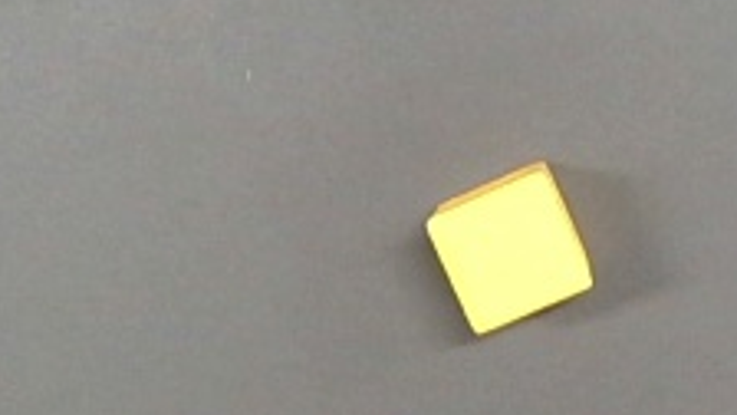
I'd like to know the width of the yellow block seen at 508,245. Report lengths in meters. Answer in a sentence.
From the image, the width of the yellow block seen at 508,245 is estimated at 0.052 m.

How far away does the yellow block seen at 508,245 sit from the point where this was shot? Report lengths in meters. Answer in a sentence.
The image puts the yellow block seen at 508,245 at a depth of 0.496 m.

